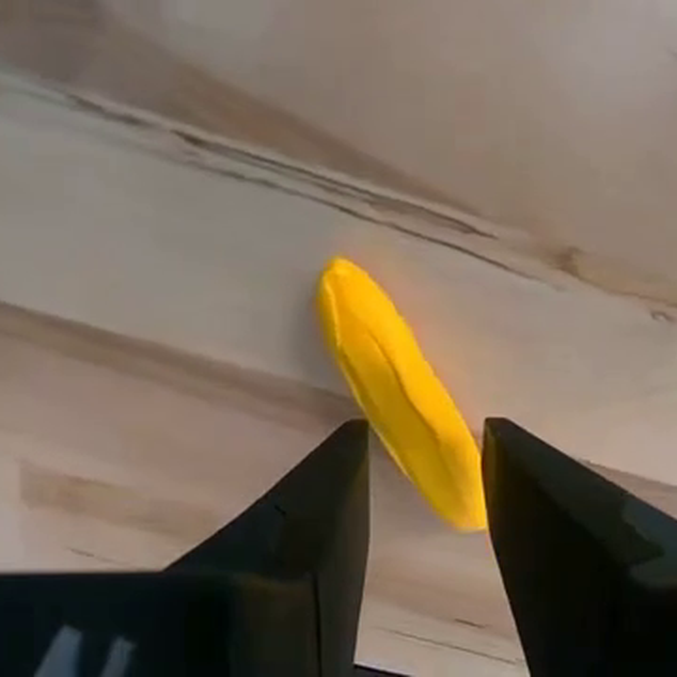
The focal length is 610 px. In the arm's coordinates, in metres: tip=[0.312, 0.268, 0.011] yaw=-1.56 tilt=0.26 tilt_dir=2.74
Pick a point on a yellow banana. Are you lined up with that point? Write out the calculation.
Yellow banana: at (399, 393)
Going straight down, the gripper lands at: (438, 413)
Gap right in the picture ≈ -0.007 m
Gap up in the picture ≈ 0.004 m
Picture right, in the arm's axes = (cos(yaw), sin(yaw)) = (cos(-1.56), sin(-1.56)) = (0.011, -1.000)
Picture up, in the arm's axes = (-sin(yaw), cos(yaw)) = (1.000, 0.011)
Move = gap right · picture right + gap up · picture up = -0.007 · (0.011, -1.000) + 0.004 · (1.000, 0.011) = (0.004, 0.007) m
Target = tip + move = (0.312, 0.268) + (0.004, 0.007) = (0.316, 0.275) m
Length of the move = √(0.004² + 0.007²) = 0.008 m
Lined up (within 0.02 m)? 0.008 < 0.02, so yes
